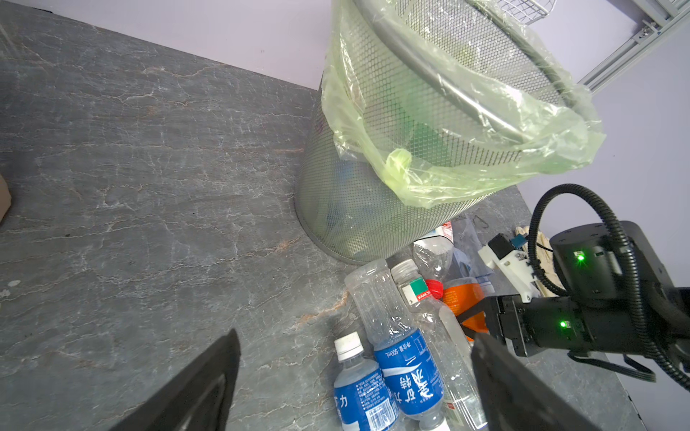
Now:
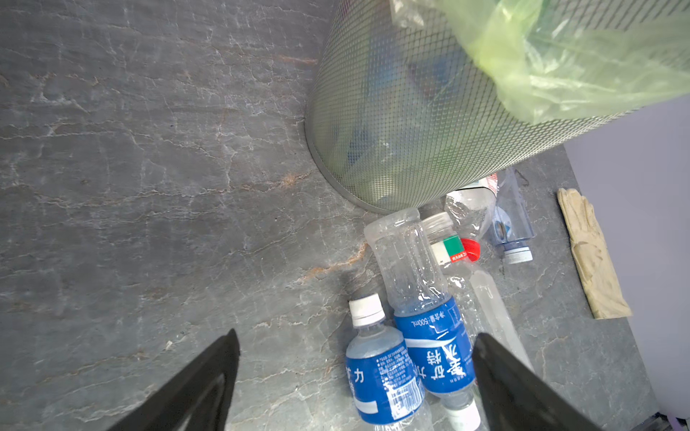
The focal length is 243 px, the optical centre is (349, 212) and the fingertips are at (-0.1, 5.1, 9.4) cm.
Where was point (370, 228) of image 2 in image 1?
[349, 278]
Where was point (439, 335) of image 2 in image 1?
[408, 362]
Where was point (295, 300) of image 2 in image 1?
[290, 344]
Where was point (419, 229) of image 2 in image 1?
[386, 276]
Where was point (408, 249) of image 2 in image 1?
[378, 292]
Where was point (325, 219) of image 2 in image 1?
[313, 274]
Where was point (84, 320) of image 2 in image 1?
[129, 371]
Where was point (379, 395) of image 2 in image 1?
[360, 415]
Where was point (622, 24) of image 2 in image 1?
[451, 164]
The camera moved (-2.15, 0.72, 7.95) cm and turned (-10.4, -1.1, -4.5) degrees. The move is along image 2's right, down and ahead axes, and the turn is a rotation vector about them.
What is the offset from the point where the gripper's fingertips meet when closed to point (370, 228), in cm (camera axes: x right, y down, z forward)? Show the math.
Match in image 1: (349, 278)
Lens distortion: small
With the camera's turn undone = (349, 278) rotated by (10.4, 1.1, 4.5) degrees = (350, 232)
Parallax in x = 350 - 370 = -20 px
Pixels from centre = 350 - 349 = 1 px
Depth = (focal length * move right - pixels from centre * move ahead) / parallax = (243 * (-2.15) - 1 * 7.95) / (-20) = (-522.45 - 7.95) / (-20) = -530.4 / (-20) = 26.5 cm
Right of the camera = (x - centre x) * depth / focal length = (370 - 349) * 26.5 / 243 = 2.3 cm
Down from the camera = (y - centre y) * depth / focal length = (228 - 212) * 26.5 / 243 = 1.7 cm
From the fingertips = (right, down, depth) - fingertips = (2.3, 1.7, 26.5) - (-0.1, 5.1, 9.4) = (2.4, -3.4, 17.1) cm
Would closing now pinch that exact spot? no
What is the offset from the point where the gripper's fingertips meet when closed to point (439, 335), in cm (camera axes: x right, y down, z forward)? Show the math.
Match in image 1: (408, 362)
Lens distortion: small
With the camera's turn undone = (408, 362) rotated by (10.4, 1.1, 4.5) degrees = (398, 311)
Parallax in x = 398 - 439 = -41 px
Pixels from centre = 398 - 349 = 49 px
Depth = (focal length * move right - pixels from centre * move ahead) / parallax = (243 * (-2.15) - 49 * 7.95) / (-41) = (-522.45 - 389.55) / (-41) = -912 / (-41) = 22.2 cm
Right of the camera ~ 8.2 cm
Down from the camera ~ 10.5 cm
From the fingertips = (right, down, depth) - fingertips = (8.2, 10.5, 22.2) - (-0.1, 5.1, 9.4) = (8.3, 5.4, 12.8) cm
Would closing now pinch that exact spot? no
